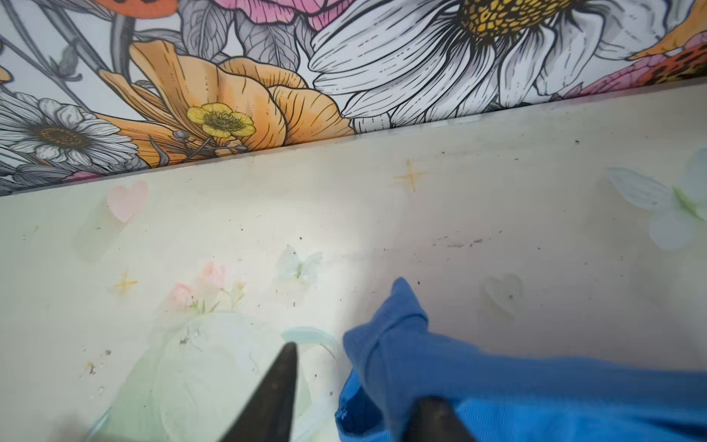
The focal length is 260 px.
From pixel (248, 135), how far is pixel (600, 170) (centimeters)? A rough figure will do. 37cm
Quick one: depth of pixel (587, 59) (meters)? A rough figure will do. 0.25m
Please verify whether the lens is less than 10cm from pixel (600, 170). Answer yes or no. No
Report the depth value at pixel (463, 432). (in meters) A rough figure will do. 0.06m
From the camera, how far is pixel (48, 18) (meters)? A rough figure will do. 0.16m
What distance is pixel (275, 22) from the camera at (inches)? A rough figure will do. 7in
